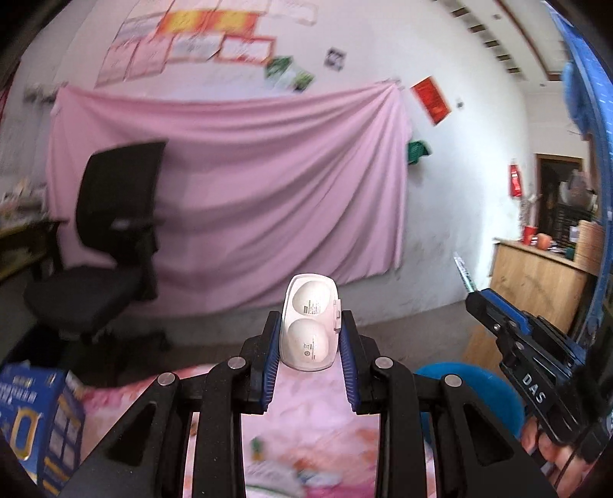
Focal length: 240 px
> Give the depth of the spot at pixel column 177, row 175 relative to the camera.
0.820 m
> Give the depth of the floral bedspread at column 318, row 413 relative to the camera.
0.260 m
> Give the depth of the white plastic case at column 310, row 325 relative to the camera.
0.113 m
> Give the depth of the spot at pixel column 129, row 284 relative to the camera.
0.542 m
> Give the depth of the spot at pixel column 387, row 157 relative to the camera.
1.121 m
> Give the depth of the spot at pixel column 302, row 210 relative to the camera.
1.058 m
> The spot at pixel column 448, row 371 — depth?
0.393 m
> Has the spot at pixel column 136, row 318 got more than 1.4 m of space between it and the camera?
no
